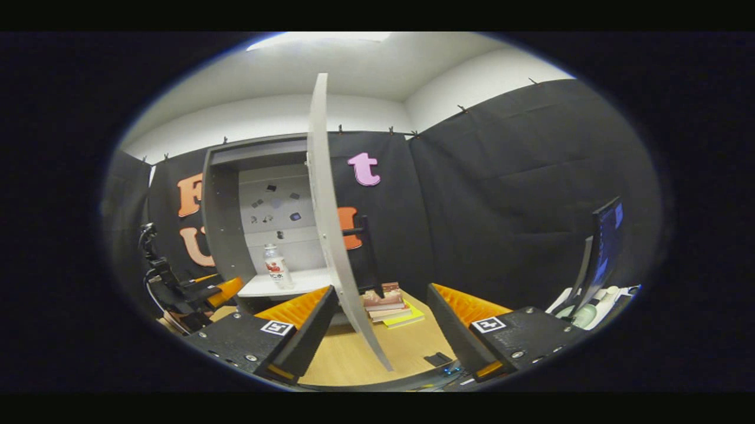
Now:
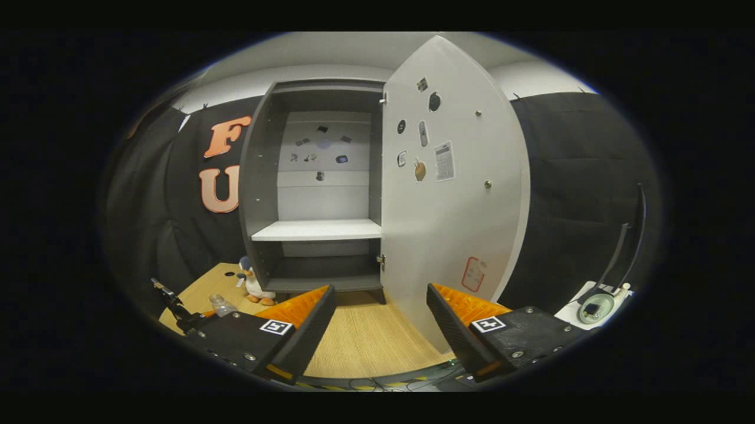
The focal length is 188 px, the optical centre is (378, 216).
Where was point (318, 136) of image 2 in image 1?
[269, 196]
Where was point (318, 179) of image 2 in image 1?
[279, 237]
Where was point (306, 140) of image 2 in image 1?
[260, 201]
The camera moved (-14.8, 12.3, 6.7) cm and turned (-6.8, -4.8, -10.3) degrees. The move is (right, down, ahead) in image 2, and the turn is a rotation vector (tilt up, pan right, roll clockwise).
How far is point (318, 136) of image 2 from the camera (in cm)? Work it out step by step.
Same point in image 1: (269, 196)
Lens distortion: too large to triangulate
Depth ≈ 77.1 cm
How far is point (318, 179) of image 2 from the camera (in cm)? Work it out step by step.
Same point in image 1: (279, 237)
Lens distortion: too large to triangulate
Depth ≈ 80.4 cm
